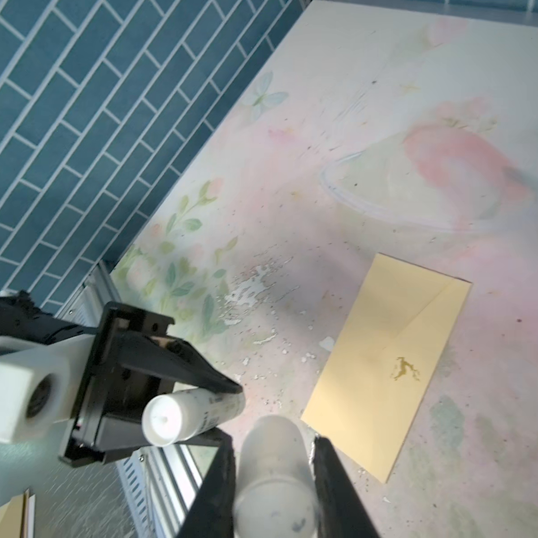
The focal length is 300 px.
**Question:** Consider two claims. First: the white tube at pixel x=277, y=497 is farther from the lens than the envelope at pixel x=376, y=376. Second: the envelope is farther from the lens than the white tube. Which one is wrong, the second claim or the first claim?
**Answer:** the first claim

**Question:** If a cord tied at the lens exactly reached the envelope, would it be too short for the white tube?
**Answer:** no

**Question:** If the envelope were pushed straight away from the white tube, which way would it move from the camera's view, left or right?
**Answer:** right

